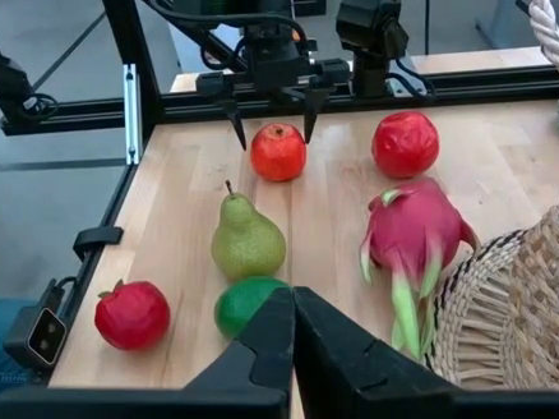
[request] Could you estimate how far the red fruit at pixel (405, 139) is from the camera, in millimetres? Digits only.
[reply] 490
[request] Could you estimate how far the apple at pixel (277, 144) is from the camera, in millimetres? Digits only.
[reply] 516
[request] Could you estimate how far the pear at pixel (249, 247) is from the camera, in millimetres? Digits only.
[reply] 403
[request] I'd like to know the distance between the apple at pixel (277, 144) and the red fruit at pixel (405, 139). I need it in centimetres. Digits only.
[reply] 15.3
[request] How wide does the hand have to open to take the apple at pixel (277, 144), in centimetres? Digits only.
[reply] 7.0
